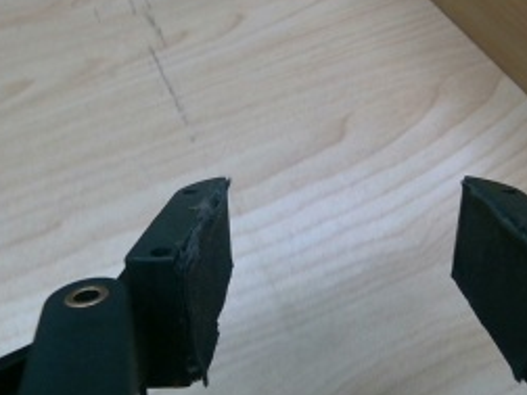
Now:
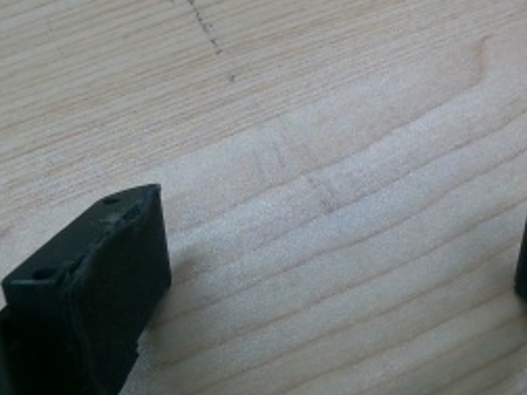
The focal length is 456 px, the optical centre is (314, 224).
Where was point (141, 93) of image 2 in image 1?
[139, 147]
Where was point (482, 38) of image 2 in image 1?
[347, 114]
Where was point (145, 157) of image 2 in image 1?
[139, 183]
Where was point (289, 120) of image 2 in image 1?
[224, 163]
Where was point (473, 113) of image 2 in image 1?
[333, 159]
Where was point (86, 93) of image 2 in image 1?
[107, 147]
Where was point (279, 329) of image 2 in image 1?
hidden
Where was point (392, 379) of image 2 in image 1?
[263, 300]
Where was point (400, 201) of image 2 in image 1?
[282, 208]
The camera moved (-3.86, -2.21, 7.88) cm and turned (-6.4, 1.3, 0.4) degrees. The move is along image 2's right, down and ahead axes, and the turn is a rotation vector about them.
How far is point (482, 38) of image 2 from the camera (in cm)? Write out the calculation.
In image 1: (347, 114)
Lens distortion: small
Corrected for the turn = (347, 114) rotated by (6.4, -1.3, -0.4) degrees = (337, 58)
Disparity in x = 337 − 482 = -145 px
Pixels from centre = 337 − 314 = 23 px
Depth = (focal length × move right − pixels from centre × move ahead) ÷ disparity = (456 × (-3.86) − 23 × 7.88) ÷ (-145) = (-1760.16 − 181.24) ÷ (-145) = -1941.4 ÷ (-145) = 13.4 cm
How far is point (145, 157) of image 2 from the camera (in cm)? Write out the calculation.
In image 1: (139, 183)
Lens distortion: small
Corrected for the turn = (139, 183) rotated by (6.4, -1.3, -0.4) degrees = (124, 132)
Disparity in y = 132 − 157 = -25 px
Pixels from centre = 132 − 224 = -92 px
Depth = (focal length × move down − pixels from centre × move ahead) ÷ disparity = (456 × (-2.21) − (-92) × 7.88) ÷ (-25) = (-1007.76 − (-724.96)) ÷ (-25) = -282.8 ÷ (-25) = 11.3 cm
